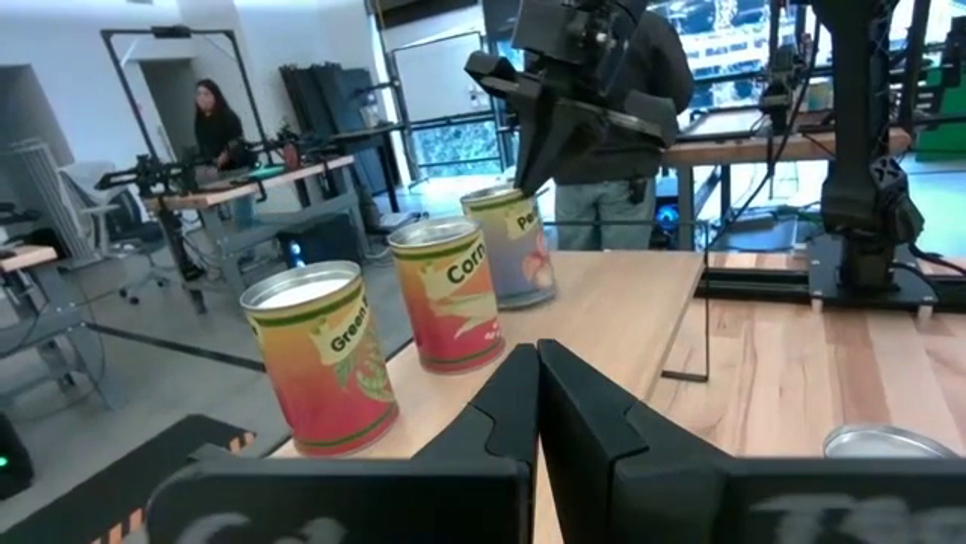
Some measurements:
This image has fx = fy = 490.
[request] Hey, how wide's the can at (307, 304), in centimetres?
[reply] 6.0 centimetres
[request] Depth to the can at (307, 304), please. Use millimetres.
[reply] 254 millimetres
